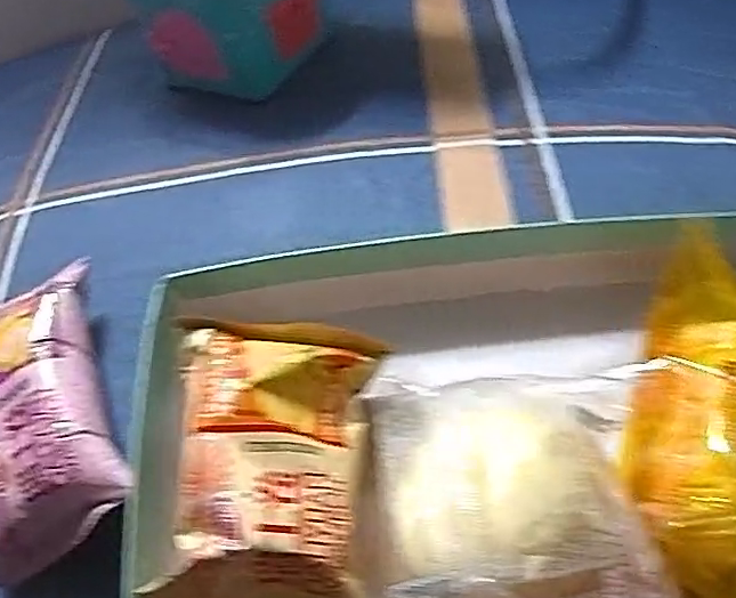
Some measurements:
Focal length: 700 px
Q1. For this image, determine the depth of the orange-tan pack at pixel column 268, row 477. I need it in cm. Tell me briefly.
A1. Depth: 17.6cm.

Q2. How far from the camera would you say the surface at column 550, row 563 is in cm? Tell me briefly.
A2. Roughly 14.5cm from the viewpoint.

Q3. distance camera the yellow bag at pixel column 714, row 419
I need it in cm. Answer in a sentence.
A3. Its depth is about 16.5cm.

Q4. What is the distance between the camera and the surface at column 677, row 517 in cm? Tell me briefly.
A4. Somewhere near 15.6cm.

Q5. How much distance separates the camera from the surface at column 632, row 550 in cm? Answer in a sentence.
A5. Its depth is about 14.4cm.

Q6. How far back from the lens is the surface at column 124, row 360 in cm? Tell me briefly.
A6. Looks like 25.3cm.

Q7. I'd like the distance from the camera to the surface at column 730, row 123. I need it in cm. Answer in a sentence.
A7. Its depth is about 29.1cm.

Q8. What depth would a depth sensor at the camera report for the surface at column 131, row 274 in cm? Tell me briefly.
A8. 27.7cm or so.

